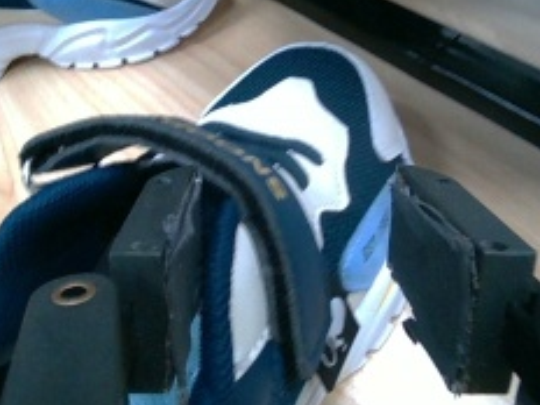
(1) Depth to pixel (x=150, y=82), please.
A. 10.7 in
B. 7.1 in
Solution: A
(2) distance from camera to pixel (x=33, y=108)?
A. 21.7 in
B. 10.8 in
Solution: B
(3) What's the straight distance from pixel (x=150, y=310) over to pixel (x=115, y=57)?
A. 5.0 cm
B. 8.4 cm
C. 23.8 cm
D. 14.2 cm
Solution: C
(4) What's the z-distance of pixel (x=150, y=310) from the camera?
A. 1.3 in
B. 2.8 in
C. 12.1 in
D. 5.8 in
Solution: B
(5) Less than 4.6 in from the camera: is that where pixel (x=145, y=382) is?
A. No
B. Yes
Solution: B
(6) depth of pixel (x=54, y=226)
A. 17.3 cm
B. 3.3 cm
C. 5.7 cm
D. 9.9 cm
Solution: D
